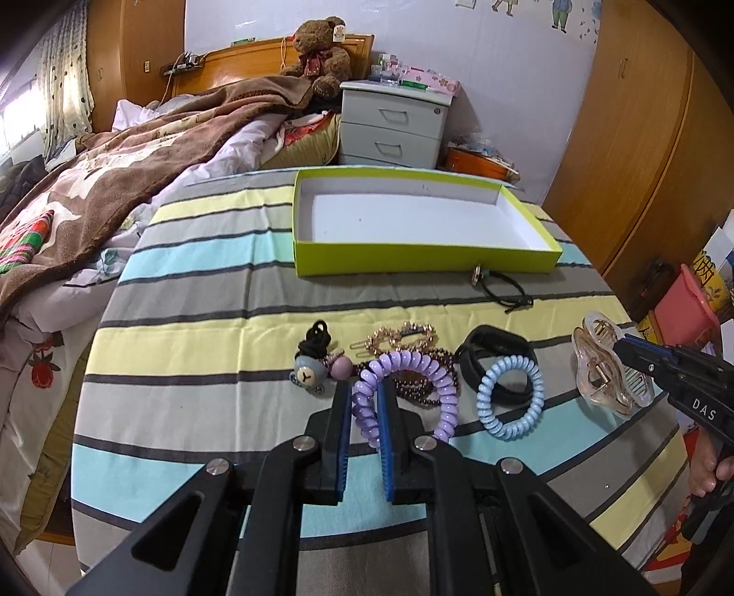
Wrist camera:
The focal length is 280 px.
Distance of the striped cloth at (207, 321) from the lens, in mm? It's 188 mm away.
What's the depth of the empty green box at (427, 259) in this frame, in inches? It's roughly 9.0 in from the lens.
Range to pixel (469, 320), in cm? About 21.5 cm.
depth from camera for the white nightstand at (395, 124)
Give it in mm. Somewhere near 848 mm.
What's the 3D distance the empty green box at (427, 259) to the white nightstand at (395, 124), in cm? Straight line: 89.5 cm.
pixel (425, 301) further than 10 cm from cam yes
